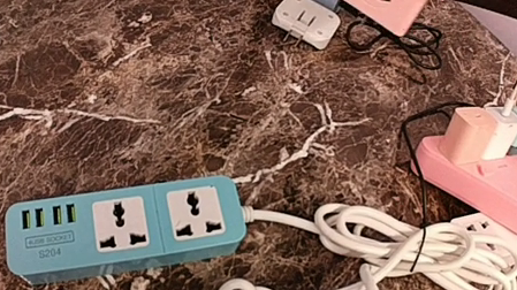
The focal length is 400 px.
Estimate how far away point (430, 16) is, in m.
0.48
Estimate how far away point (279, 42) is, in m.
0.38
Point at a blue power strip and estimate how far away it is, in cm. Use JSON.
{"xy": [175, 222], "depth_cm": 24.8}
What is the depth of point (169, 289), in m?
0.26
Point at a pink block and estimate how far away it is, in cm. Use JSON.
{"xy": [500, 188], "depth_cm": 29.7}
